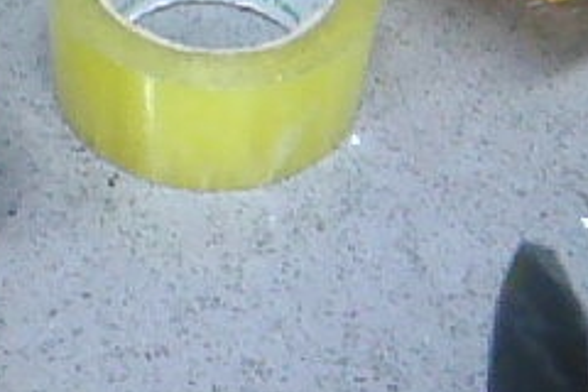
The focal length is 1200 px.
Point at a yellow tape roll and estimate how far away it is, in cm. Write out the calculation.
Pixel: (197, 118)
Endpoints: (52, 31), (373, 31)
Span in the image = 373 - 52 = 321 px
Physical span: about 10.1 cm
Depth = focal length * physical span / span in the image = 1200 * 10.1 / 321 = 37.8 cm
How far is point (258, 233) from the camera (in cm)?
38.2
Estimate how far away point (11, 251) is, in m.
0.370
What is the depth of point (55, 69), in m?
0.406
